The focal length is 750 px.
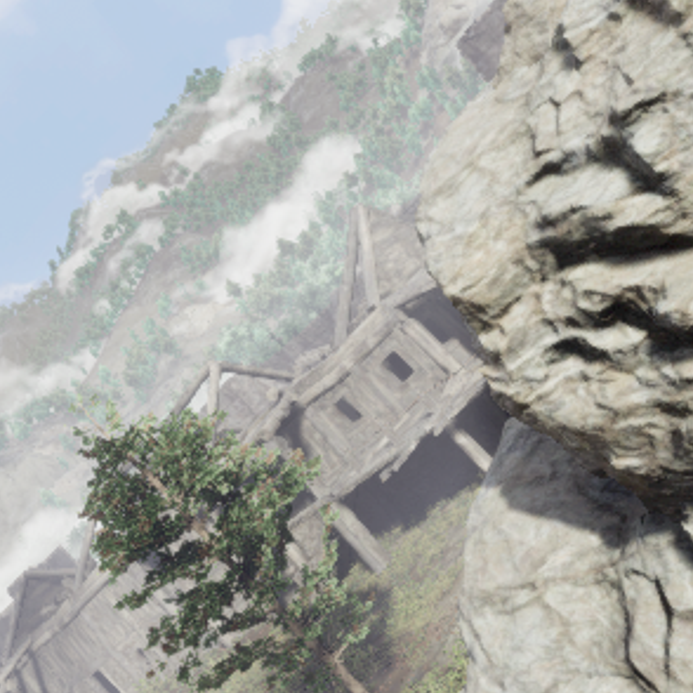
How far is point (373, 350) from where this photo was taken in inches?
895

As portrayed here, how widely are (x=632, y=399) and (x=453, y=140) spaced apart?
123 inches

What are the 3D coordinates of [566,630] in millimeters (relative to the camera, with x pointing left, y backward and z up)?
(-2269, -7731, -2959)

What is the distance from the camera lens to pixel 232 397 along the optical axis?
44.9 m

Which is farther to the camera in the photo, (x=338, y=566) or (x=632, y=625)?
(x=338, y=566)

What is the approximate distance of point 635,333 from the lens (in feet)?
19.0

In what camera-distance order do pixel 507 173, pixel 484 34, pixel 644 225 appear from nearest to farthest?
pixel 644 225
pixel 507 173
pixel 484 34

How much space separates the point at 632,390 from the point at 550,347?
87cm

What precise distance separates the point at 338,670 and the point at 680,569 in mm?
9116

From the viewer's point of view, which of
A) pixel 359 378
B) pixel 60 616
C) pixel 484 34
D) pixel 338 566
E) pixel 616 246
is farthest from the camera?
pixel 484 34

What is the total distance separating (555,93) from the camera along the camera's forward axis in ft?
20.7

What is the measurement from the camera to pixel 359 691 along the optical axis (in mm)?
14056

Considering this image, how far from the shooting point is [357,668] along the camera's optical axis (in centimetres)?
1678

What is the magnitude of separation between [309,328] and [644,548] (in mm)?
46000

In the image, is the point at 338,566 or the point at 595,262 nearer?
the point at 595,262

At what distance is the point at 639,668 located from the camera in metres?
6.68

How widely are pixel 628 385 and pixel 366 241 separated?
18972 millimetres

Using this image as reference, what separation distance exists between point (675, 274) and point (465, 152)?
254 cm

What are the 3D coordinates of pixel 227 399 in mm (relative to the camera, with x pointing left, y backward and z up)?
(7258, -45176, -3324)

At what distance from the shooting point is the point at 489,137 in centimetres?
697

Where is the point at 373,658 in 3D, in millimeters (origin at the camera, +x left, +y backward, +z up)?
(-583, -16399, -6985)

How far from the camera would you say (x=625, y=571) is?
7.18 meters

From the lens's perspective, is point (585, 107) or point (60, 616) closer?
point (585, 107)
